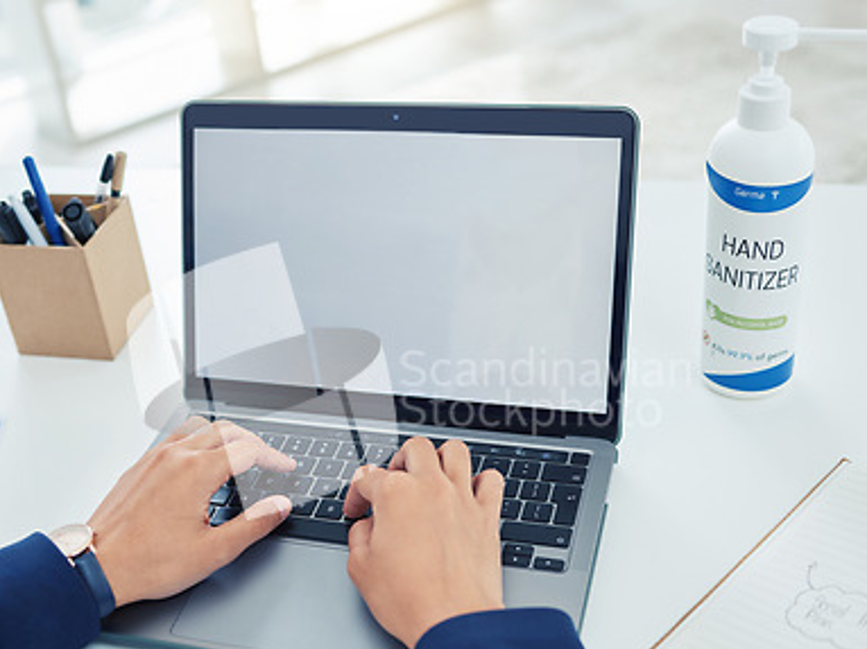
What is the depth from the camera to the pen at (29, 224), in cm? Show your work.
Opposite edges: (14, 194), (39, 247)
Actual size across the view ≈ 5.6 cm
Size in the image = √((39 - 14)² + (247 - 194)²) = 59 px
Focal length ≈ 1030 px
Distance = focal length · actual size / size in the image = 1030 · 5.6 / 59 = 97.8 cm
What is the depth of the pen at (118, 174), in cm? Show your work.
Opposite edges: (121, 151), (115, 198)
Actual size across the view ≈ 4.9 cm
Size in the image = √((121 - 115)² + (198 - 151)²) = 47 px
Distance = focal length · actual size / size in the image = 1030 · 4.9 / 47 = 107.4 cm
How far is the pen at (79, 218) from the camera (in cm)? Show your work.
Opposite edges: (66, 202), (90, 238)
Actual size across the view ≈ 4.2 cm
Size in the image = √((90 - 66)² + (238 - 202)²) = 43 px
Distance = focal length · actual size / size in the image = 1030 · 4.2 / 43 = 100.6 cm
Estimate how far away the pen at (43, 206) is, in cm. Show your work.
Opposite edges: (29, 156), (59, 246)
Actual size across the view ≈ 9.2 cm
Size in the image = √((59 - 29)² + (246 - 156)²) = 95 px
Distance = focal length · actual size / size in the image = 1030 · 9.2 / 95 = 99.7 cm
